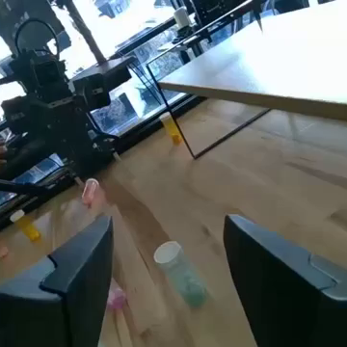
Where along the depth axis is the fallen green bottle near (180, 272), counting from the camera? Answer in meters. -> 0.285 metres
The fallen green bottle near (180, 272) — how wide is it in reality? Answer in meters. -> 0.026 metres
